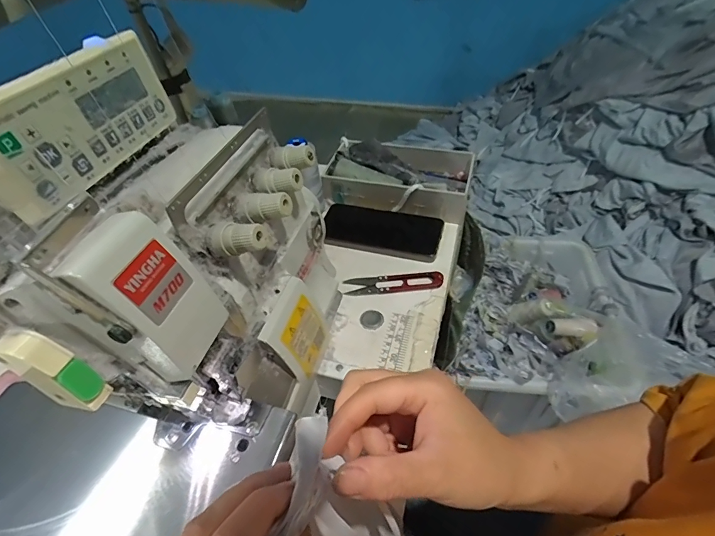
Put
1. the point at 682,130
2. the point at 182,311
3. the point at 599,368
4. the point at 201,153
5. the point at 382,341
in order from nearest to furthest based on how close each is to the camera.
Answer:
the point at 182,311 → the point at 201,153 → the point at 382,341 → the point at 599,368 → the point at 682,130

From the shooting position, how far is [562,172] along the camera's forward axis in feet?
6.048

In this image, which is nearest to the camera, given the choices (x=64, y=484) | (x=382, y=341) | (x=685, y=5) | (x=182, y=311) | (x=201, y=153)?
(x=182, y=311)

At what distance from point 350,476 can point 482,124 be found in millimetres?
2342

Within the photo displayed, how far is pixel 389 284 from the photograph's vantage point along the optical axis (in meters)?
0.480

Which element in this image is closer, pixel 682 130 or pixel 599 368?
pixel 599 368

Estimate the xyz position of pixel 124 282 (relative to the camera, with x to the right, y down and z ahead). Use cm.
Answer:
(-10.9, 0.7, 18.4)

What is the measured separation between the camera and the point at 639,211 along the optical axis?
154.8cm

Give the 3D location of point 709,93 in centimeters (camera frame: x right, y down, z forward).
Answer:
(138.6, -68.9, 154.8)

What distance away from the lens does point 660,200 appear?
1.490 m

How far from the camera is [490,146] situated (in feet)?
6.923

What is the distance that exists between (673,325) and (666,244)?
293 mm

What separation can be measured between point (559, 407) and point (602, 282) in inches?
17.41

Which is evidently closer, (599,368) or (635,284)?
(599,368)

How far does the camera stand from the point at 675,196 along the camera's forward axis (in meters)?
1.481

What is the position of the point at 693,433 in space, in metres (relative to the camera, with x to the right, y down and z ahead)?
(0.230, 0.114, 0.270)

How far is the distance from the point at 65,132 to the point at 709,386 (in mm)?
495

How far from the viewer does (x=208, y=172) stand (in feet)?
0.840

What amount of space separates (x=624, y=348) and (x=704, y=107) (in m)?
1.264

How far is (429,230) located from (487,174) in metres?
1.527

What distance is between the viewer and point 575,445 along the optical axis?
28.0 centimetres

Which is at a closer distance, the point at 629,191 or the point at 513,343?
the point at 513,343

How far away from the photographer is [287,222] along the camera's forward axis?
35.4 centimetres
